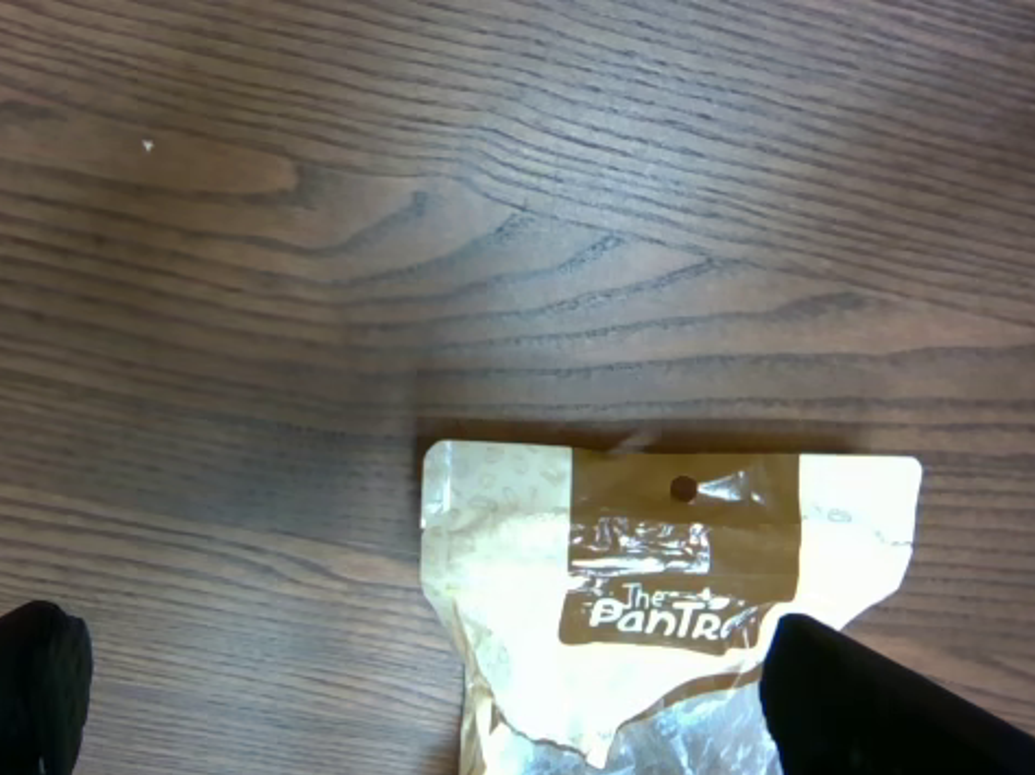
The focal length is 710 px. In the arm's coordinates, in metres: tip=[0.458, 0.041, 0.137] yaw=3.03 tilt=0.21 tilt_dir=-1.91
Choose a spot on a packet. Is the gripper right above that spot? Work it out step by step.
Packet: pixel (619, 566)
Going straight down, the gripper lands at: (395, 390)
Error right in the image ≈ 0.069 m
Error up in the image ≈ -0.048 m
Image right, in the arm's axes = (cos(yaw), sin(yaw)) = (cos(3.03), sin(3.03)) = (-0.994, 0.111)
Image up, in the arm's axes = (-sin(yaw), cos(yaw)) = (-0.111, -0.994)
Move = error right * image right + error up * image up = 0.069 * (-0.994, 0.111) + (-0.048) * (-0.111, -0.994) = (-0.063, 0.055) m
Target = tip + move = (0.458, 0.041) + (-0.063, 0.055) = (0.395, 0.096) m
Distance to move = sqrt((-0.063)^2 + 0.055^2) = 0.084 m
Lined up (within 0.02 m)? 0.084 >= 0.02, so no
